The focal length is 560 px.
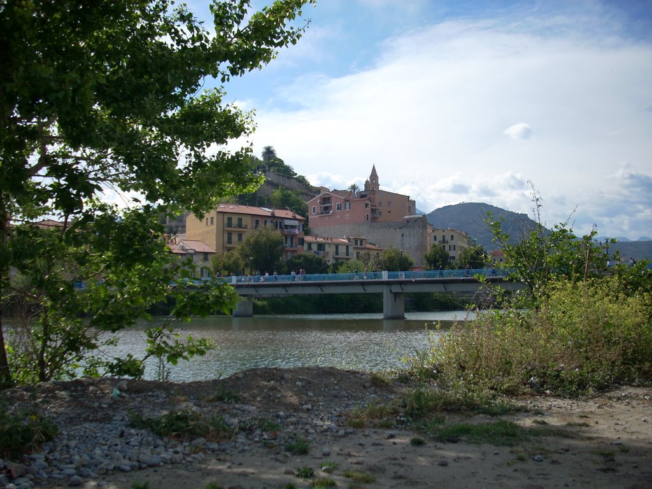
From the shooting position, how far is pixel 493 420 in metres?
6.94

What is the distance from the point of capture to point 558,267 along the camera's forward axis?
44.1 ft

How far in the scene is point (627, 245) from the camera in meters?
21.7

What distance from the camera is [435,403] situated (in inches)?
289

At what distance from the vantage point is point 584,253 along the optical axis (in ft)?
44.3

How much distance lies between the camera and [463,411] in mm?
7348

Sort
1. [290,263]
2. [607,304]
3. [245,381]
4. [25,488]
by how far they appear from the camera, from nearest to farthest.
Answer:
1. [25,488]
2. [245,381]
3. [607,304]
4. [290,263]

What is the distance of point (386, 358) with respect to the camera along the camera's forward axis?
19375 mm

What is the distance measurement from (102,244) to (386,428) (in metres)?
4.07

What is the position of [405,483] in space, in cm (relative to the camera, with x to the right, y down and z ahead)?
(67, 202, 474)

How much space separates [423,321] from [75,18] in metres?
42.5

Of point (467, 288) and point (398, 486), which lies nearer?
point (398, 486)

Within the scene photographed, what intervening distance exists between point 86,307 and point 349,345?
19.9m

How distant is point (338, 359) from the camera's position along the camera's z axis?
19.9 m

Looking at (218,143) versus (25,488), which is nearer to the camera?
(25,488)

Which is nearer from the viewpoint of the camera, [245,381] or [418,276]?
[245,381]

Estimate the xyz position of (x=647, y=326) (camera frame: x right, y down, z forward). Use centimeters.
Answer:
(544, 138, 948)

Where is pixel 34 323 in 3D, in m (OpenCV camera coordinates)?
(-4.42, 1.20, 8.51)

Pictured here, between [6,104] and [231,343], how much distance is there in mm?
23211

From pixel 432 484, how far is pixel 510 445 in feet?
5.03

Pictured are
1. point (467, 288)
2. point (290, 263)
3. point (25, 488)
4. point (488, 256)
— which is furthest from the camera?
point (290, 263)

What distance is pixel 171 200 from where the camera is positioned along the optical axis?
299 inches

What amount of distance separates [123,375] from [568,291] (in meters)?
8.03
